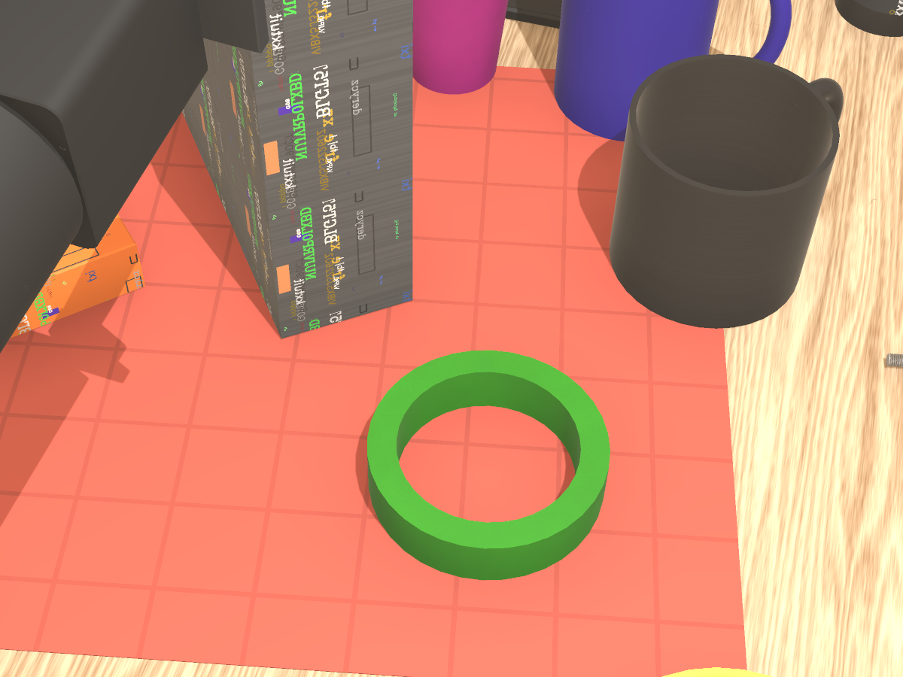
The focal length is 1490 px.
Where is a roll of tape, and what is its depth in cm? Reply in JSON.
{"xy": [479, 539], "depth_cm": 58.5}
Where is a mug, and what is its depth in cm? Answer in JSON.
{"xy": [731, 146], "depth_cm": 71.8}
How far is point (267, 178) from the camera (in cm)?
60.1
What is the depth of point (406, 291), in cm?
68.8
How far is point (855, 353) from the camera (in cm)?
68.1
